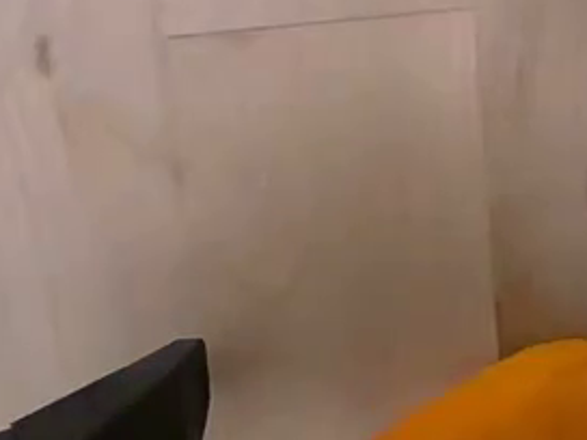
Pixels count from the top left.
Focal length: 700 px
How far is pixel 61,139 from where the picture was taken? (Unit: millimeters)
about 109 mm
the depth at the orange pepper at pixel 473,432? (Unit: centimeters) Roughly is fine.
about 9 cm
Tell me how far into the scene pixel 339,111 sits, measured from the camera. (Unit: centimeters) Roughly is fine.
about 10 cm
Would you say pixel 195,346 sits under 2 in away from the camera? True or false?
false
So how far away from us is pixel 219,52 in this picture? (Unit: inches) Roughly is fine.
about 4 in
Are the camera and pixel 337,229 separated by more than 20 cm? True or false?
false
